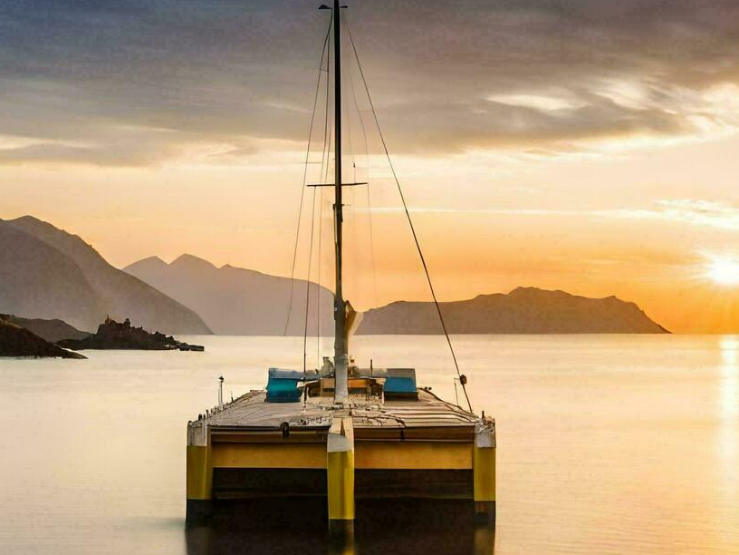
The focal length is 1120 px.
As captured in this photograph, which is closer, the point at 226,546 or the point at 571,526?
the point at 226,546

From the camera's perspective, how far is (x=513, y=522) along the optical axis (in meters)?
25.3

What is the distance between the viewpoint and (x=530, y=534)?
2370 cm

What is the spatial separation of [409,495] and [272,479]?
284cm

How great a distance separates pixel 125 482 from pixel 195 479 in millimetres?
11070

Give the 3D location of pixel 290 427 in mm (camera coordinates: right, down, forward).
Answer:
(-1514, 2865, 21228)

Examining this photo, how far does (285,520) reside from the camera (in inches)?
928

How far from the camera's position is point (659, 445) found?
45051mm

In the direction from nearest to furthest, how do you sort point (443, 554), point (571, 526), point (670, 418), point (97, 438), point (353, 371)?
point (443, 554)
point (571, 526)
point (353, 371)
point (97, 438)
point (670, 418)

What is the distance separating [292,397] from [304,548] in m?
9.28

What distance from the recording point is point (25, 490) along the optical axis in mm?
31314

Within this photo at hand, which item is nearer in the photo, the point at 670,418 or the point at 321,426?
the point at 321,426

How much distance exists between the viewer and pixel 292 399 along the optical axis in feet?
97.8

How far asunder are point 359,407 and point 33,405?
45760mm

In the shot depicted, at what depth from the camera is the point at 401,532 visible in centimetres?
2244

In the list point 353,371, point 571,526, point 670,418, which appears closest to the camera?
point 571,526

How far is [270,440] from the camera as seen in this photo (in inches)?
837

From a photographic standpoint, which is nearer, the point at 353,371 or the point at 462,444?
the point at 462,444

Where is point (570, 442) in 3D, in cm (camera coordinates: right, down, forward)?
(812, 668, 4537)

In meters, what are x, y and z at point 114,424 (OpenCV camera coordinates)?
(-12.16, 7.03, 52.87)

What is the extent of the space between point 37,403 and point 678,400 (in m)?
42.7

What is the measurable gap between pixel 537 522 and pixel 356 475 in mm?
5316

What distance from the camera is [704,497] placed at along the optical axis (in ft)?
100
